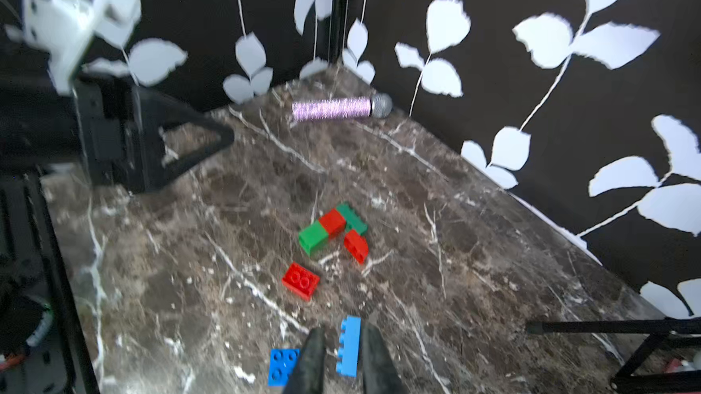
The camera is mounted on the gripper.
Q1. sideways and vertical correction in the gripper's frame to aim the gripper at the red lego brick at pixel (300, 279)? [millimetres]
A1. 62 mm left, then 209 mm down

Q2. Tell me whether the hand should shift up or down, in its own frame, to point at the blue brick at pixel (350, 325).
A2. down

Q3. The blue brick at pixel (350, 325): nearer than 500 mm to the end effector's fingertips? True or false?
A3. true

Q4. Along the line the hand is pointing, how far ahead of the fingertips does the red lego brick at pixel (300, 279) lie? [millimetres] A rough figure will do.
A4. 238 mm

